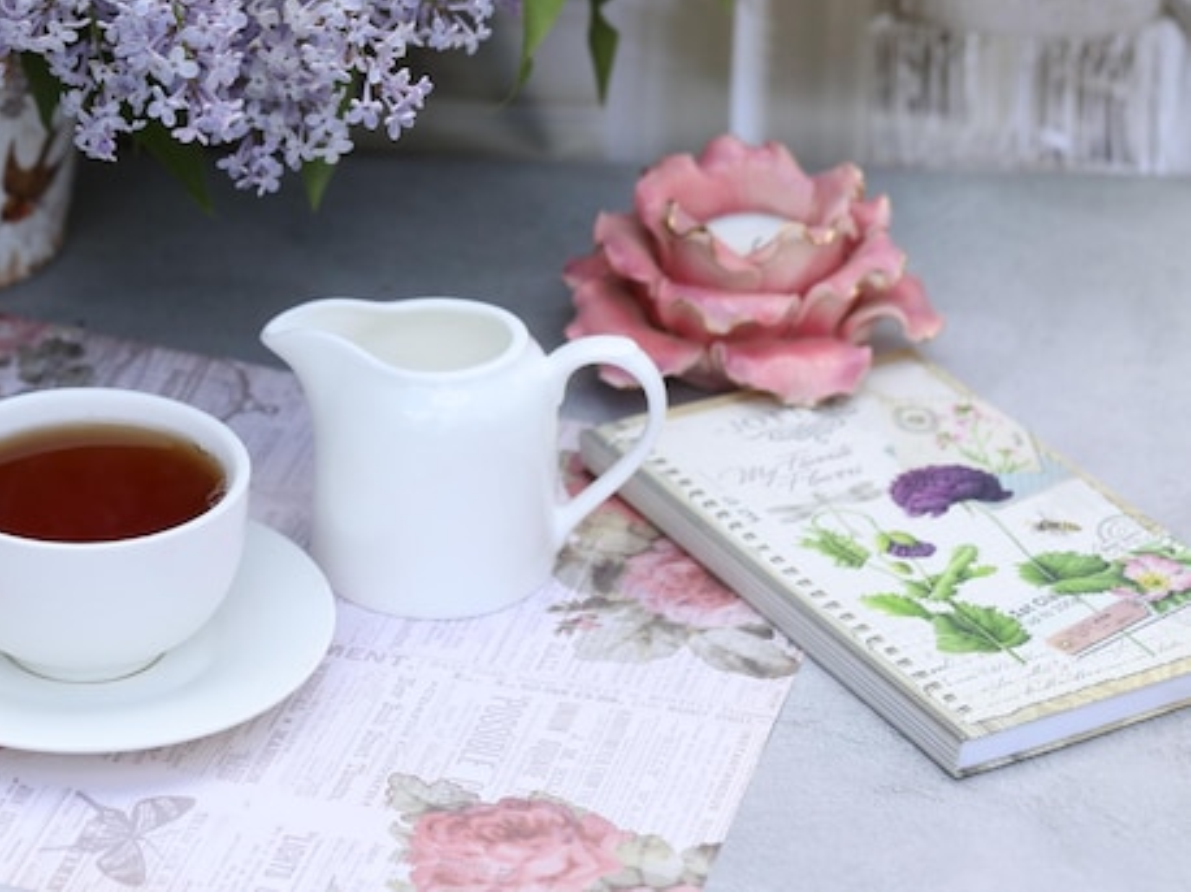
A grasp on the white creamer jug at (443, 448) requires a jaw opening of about 11.7 centimeters.
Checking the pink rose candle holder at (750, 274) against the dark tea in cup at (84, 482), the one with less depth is the dark tea in cup.
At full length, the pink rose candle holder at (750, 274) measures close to 12.4 centimeters.
